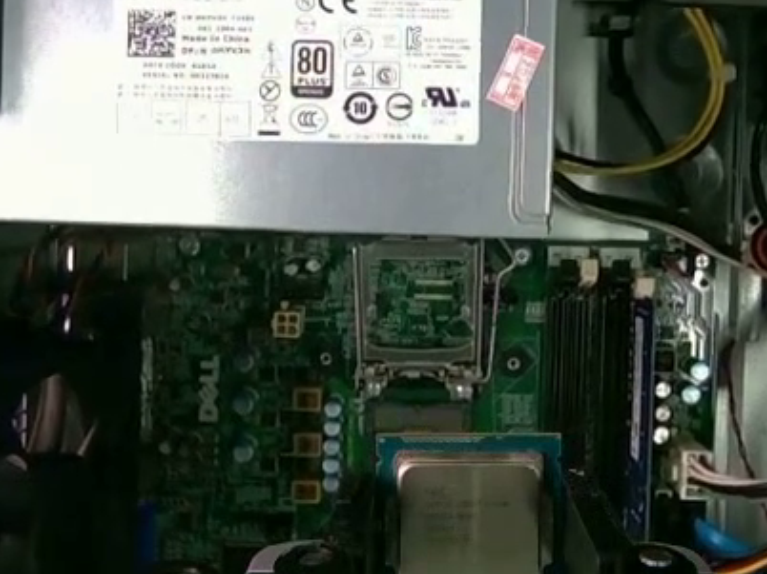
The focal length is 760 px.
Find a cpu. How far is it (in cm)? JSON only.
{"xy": [468, 527], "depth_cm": 14.9}
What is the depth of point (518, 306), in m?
0.300
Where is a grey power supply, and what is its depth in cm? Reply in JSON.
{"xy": [247, 42], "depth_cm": 15.8}
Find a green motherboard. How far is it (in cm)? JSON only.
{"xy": [229, 384], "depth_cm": 29.9}
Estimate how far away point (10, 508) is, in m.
0.187
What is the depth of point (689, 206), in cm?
30.8
